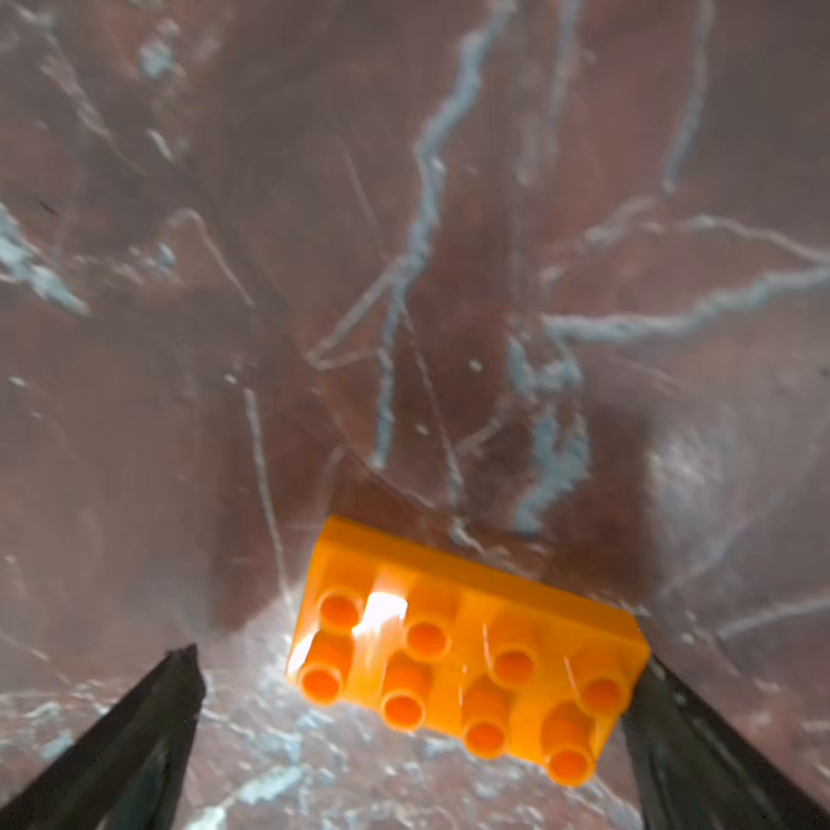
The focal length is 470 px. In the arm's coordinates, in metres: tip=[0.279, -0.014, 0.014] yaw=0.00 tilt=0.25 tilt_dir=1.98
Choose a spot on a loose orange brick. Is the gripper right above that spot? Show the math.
Loose orange brick: at (463, 661)
Spot straight below the gripper: (407, 673)
Error right in the image ≈ 0.011 m
Error up in the image ≈ 0.009 m
Image right, in the arm's axes = (cos(yaw), sin(yaw)) = (cos(0.00), sin(0.00)) = (1.000, 0.000)
Image up, in the arm's axes = (-sin(yaw), cos(yaw)) = (0.000, 1.000)
Move = error right × image right + error up × image up = 0.011 × (1.000, 0.000) + 0.009 × (0.000, 1.000) = (0.011, 0.009) m
Target = tip + move = (0.279, -0.014) + (0.011, 0.009) = (0.290, -0.005) m
Length of the move = √(0.011² + 0.009²) = 0.014 m
Lined up (within 0.02 m)? 0.014 < 0.02, so yes
